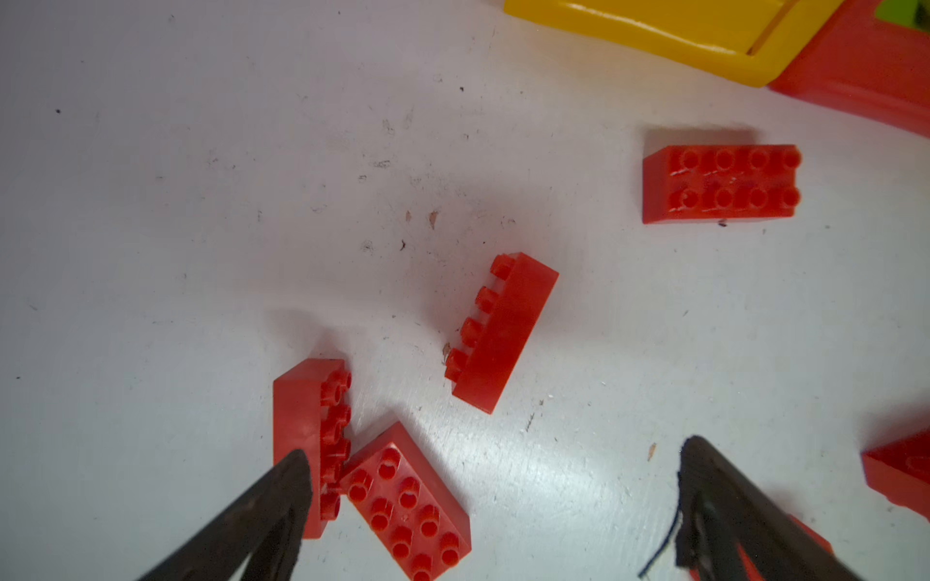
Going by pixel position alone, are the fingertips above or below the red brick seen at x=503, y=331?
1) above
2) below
2
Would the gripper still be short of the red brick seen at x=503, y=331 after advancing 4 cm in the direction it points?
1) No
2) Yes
2
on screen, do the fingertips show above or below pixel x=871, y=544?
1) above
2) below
1
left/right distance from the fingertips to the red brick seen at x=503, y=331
1.7 cm to the right
